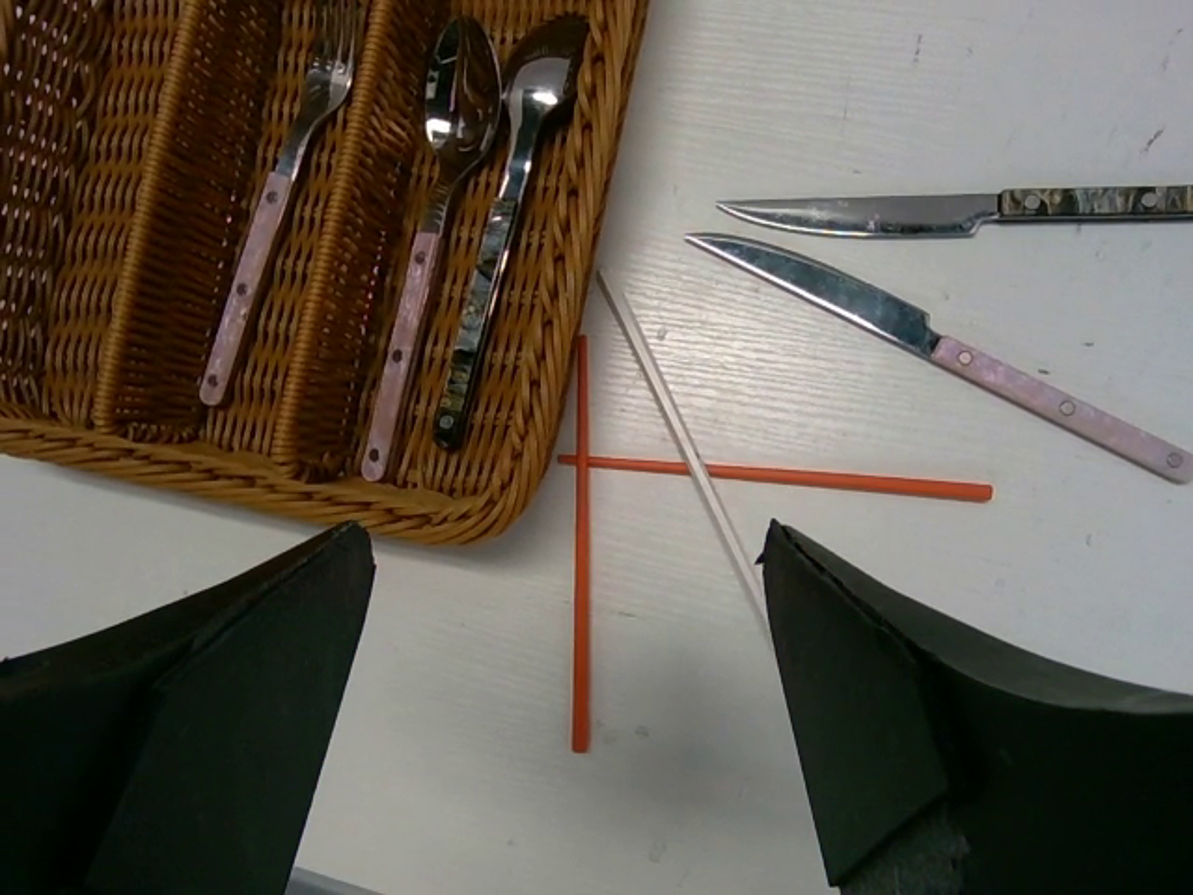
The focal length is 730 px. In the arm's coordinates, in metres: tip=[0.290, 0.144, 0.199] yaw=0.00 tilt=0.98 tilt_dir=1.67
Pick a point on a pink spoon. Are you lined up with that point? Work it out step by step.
Pink spoon: at (425, 280)
Spot straight below the gripper: (645, 530)
Gap right in the image ~ -0.097 m
Gap up in the image ~ 0.112 m
Image right, in the arm's axes = (cos(yaw), sin(yaw)) = (cos(0.00), sin(0.00)) = (1.000, 0.000)
Image up, in the arm's axes = (-sin(yaw), cos(yaw)) = (0.000, 1.000)
Move = gap right * image right + gap up * image up = -0.097 * (1.000, 0.000) + 0.112 * (0.000, 1.000) = (-0.097, 0.112) m
New position = tip + move = (0.290, 0.144) + (-0.097, 0.112) = (0.193, 0.256) m
Distance to move = sqrt((-0.097)**2 + 0.112**2) = 0.148 m
Lined up (within 0.02 m)? 0.148 >= 0.02, so no
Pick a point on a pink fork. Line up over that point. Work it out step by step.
Pink fork: at (280, 206)
Spot straight below the gripper: (645, 530)
Gap right in the image ~ -0.171 m
Gap up in the image ~ 0.152 m
Image right, in the arm's axes = (cos(yaw), sin(yaw)) = (cos(0.00), sin(0.00)) = (1.000, 0.000)
Image up, in the arm's axes = (-sin(yaw), cos(yaw)) = (0.000, 1.000)
Move = gap right * image right + gap up * image up = -0.171 * (1.000, 0.000) + 0.152 * (0.000, 1.000) = (-0.171, 0.152) m
New position = tip + move = (0.290, 0.144) + (-0.171, 0.152) = (0.119, 0.296) m
Distance to move = sqrt((-0.171)**2 + 0.152**2) = 0.229 m
Lined up to begin with (within 0.02 m)? 0.229 >= 0.02, so no
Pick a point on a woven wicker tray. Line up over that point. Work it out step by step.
Woven wicker tray: at (485, 495)
Spot straight below the gripper: (645, 530)
Gap right in the image ~ -0.055 m
Gap up in the image ~ 0.014 m
Image right, in the arm's axes = (cos(yaw), sin(yaw)) = (cos(0.00), sin(0.00)) = (1.000, 0.000)
Image up, in the arm's axes = (-sin(yaw), cos(yaw)) = (0.000, 1.000)
Move = gap right * image right + gap up * image up = -0.055 * (1.000, 0.000) + 0.014 * (0.000, 1.000) = (-0.055, 0.014) m
New position = tip + move = (0.290, 0.144) + (-0.055, 0.014) = (0.235, 0.158) m
Distance to move = sqrt((-0.055)**2 + 0.014**2) = 0.057 m
Lined up to begin with (within 0.02 m)? 0.057 >= 0.02, so no
